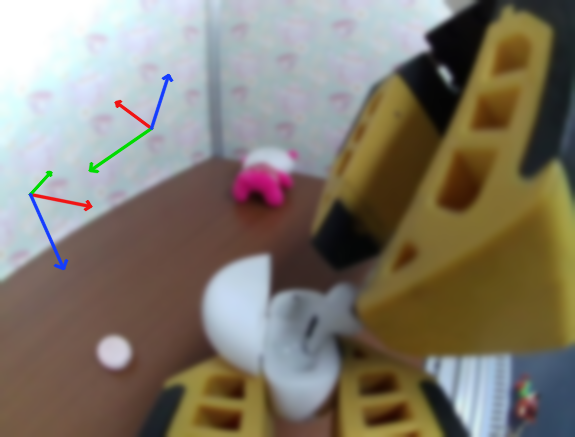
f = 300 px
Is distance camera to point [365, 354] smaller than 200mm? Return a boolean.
True

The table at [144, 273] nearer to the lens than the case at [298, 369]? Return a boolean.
False

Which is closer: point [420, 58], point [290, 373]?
point [290, 373]

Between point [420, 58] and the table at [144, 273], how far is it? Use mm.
485

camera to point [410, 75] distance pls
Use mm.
93

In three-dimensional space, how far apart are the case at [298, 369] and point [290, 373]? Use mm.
2

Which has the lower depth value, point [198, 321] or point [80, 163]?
point [198, 321]

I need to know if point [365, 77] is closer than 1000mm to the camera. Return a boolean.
True

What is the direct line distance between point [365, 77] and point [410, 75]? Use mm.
694

